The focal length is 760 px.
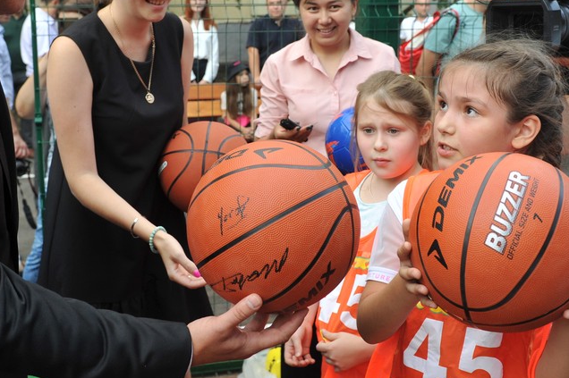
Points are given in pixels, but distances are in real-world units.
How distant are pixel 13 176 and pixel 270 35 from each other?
2.92 metres

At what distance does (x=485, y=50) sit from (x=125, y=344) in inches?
54.9

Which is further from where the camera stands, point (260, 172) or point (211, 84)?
point (211, 84)

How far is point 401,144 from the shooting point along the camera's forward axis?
110 inches

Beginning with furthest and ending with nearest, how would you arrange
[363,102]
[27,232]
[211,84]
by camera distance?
[27,232] > [211,84] > [363,102]

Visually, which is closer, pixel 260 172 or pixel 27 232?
pixel 260 172

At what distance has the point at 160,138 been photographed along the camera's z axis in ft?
10.2

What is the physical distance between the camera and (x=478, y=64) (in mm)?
2291

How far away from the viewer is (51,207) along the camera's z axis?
122 inches

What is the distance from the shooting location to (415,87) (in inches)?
113

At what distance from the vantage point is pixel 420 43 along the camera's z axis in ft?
15.5

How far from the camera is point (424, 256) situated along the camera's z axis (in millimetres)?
1978

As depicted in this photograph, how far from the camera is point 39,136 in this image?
4844mm

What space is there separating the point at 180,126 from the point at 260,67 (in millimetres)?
1632

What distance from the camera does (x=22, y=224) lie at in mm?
8676

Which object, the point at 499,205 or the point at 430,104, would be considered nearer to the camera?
the point at 499,205

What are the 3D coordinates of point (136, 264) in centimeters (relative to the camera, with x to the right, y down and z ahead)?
(-61, 31, 310)

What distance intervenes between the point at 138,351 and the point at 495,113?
4.02 ft

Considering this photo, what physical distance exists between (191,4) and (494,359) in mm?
2955

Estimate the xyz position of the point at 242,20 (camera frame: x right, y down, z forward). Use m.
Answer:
(-0.25, -1.02, 4.54)

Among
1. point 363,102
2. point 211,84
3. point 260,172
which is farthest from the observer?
point 211,84

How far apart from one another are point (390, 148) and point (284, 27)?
210 cm

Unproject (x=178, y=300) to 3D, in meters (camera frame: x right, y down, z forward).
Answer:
(-0.45, 0.47, 3.24)
